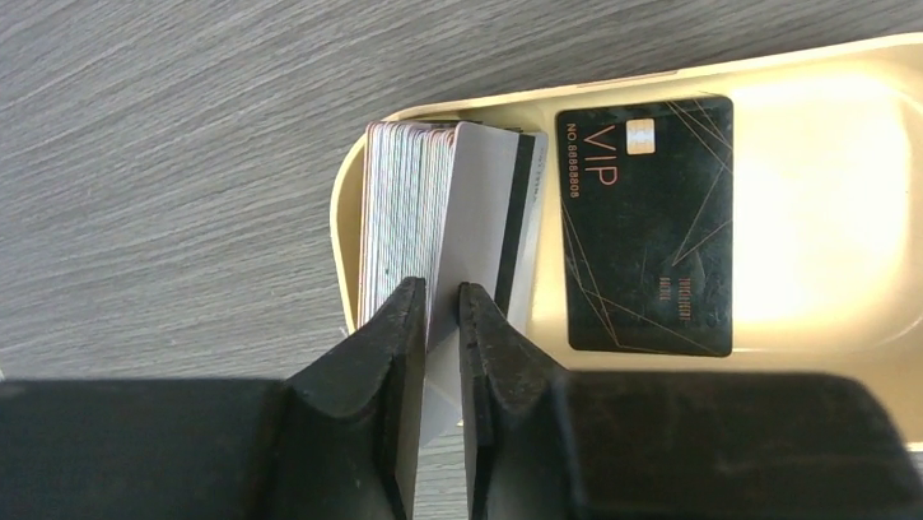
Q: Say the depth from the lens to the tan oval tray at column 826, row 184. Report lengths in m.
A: Around 0.167 m.
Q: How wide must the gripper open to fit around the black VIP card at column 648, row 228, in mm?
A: Around 51 mm.
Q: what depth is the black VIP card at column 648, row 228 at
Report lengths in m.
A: Around 0.172 m.
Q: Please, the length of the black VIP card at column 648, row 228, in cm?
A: Around 8.0 cm.
